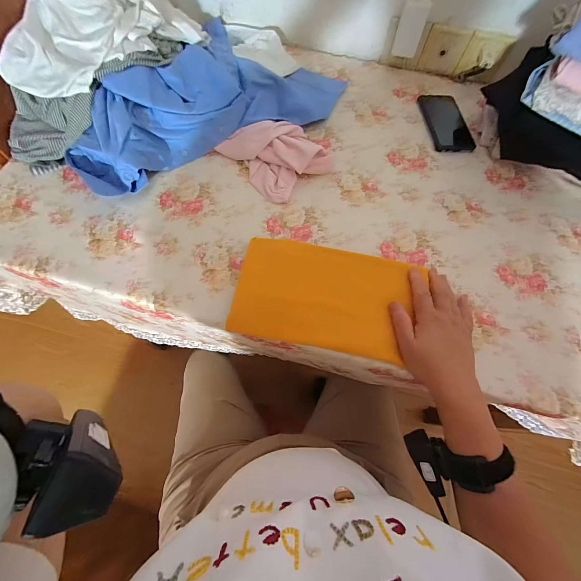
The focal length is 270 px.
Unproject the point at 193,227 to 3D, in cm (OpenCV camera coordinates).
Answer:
(-15.7, -10.1, 44.1)

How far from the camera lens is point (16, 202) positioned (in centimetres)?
45.1

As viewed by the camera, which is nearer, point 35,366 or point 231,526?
point 231,526

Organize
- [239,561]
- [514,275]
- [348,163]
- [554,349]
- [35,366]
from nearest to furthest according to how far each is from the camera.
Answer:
1. [239,561]
2. [554,349]
3. [514,275]
4. [348,163]
5. [35,366]

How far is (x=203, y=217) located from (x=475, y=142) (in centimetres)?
54.6

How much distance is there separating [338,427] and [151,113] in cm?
69.1

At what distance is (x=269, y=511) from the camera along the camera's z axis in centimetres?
24.2

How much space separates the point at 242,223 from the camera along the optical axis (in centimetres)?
44.8

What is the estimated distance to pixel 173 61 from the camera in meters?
0.514

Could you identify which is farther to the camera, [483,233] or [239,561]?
[483,233]

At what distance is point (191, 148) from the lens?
0.495m

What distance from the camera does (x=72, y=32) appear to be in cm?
46.5

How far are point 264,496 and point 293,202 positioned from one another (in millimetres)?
406

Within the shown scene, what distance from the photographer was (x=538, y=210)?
490mm

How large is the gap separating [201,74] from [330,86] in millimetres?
259

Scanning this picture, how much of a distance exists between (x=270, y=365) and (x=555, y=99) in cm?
102.9

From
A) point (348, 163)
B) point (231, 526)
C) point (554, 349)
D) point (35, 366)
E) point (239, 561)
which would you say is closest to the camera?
point (239, 561)

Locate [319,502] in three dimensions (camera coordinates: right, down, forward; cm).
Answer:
(2.6, 19.3, 24.9)

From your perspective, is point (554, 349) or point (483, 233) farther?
point (483, 233)

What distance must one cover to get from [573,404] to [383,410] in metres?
0.287

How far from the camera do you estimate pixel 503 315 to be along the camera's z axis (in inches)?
15.70

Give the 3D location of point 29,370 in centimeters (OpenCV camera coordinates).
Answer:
(-114.6, 35.4, 120.1)

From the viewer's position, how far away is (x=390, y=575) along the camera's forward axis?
0.618 ft
